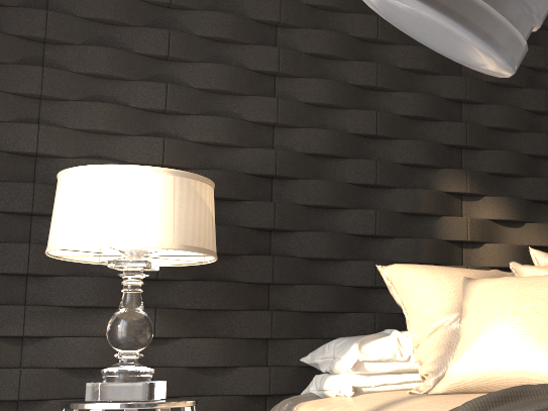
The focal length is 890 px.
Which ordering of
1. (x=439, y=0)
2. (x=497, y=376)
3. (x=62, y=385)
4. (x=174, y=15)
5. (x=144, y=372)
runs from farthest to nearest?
(x=174, y=15) → (x=62, y=385) → (x=144, y=372) → (x=497, y=376) → (x=439, y=0)

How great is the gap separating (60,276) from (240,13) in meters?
1.16

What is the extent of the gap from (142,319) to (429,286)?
89 centimetres

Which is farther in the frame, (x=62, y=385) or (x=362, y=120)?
(x=362, y=120)

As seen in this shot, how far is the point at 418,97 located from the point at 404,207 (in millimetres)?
460

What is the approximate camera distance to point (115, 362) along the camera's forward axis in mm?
3125

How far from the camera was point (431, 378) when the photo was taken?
8.64 ft

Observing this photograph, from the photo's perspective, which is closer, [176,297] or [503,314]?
[503,314]

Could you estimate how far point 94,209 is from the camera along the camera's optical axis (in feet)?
8.29

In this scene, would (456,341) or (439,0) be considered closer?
(439,0)

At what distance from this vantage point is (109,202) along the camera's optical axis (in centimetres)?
252

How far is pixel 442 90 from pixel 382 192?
1.70ft

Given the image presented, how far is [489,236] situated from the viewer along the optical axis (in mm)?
3588

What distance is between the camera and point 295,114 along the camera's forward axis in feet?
11.3

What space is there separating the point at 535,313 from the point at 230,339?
1208 millimetres

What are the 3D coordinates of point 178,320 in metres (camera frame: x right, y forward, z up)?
(-0.32, 3.20, -0.40)

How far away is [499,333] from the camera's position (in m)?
2.42

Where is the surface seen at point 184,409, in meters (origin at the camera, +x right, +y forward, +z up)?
(-0.26, 2.74, -0.60)

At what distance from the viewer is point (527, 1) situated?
28 cm

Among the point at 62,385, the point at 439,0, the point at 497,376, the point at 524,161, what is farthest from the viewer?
the point at 524,161

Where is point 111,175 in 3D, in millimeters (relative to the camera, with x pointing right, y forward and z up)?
(-425, 2541, 81)

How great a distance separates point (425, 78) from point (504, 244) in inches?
30.1

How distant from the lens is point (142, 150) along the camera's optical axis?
3264mm
